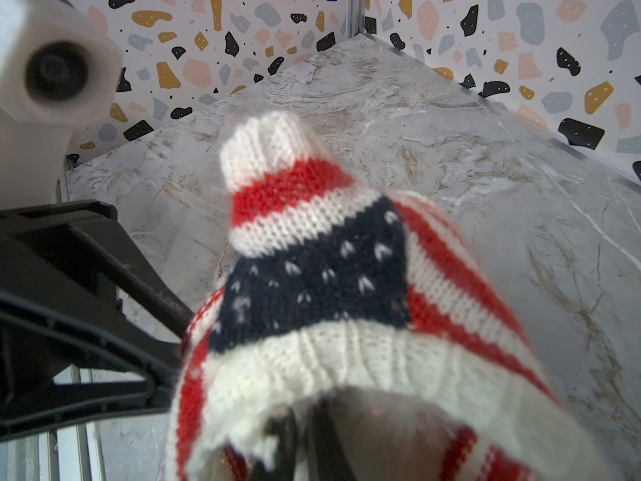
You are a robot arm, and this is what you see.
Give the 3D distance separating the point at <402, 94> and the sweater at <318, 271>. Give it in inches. 22.0 in
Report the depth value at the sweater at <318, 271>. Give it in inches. 2.6 in
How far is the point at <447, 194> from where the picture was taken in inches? 15.9 in
